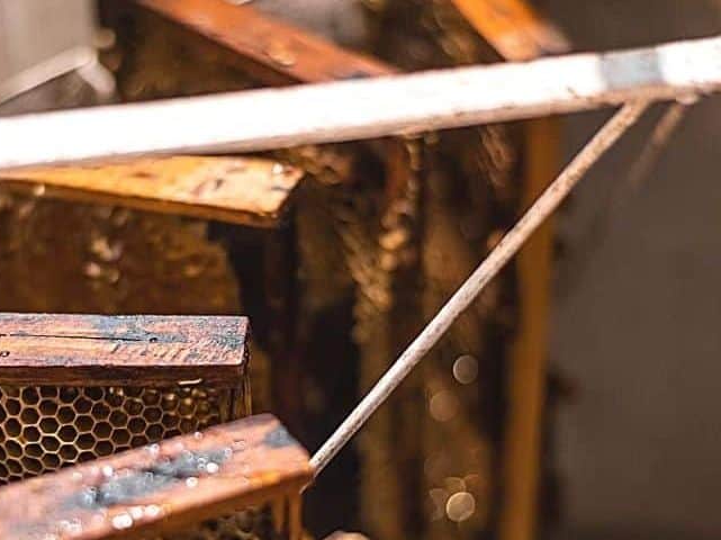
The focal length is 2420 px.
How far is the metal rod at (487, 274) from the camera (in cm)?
65.4
